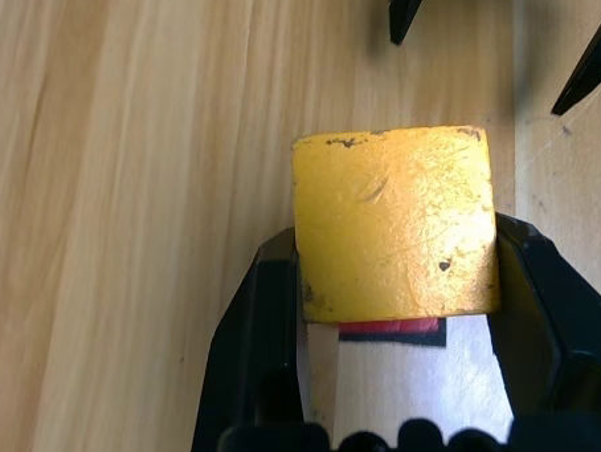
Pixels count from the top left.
Question: What depth does the camera see the spot at pixel <138, 85> at?
Answer: around 27.7 cm

Question: Find the depth of the yellow block @ <395, 226>.
Answer: around 11.4 cm

Question: How far does the spot at pixel <418, 0> lie from the point of view of this shot?
Answer: around 22.7 cm

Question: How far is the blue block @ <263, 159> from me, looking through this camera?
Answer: I can't find the blue block in this picture.

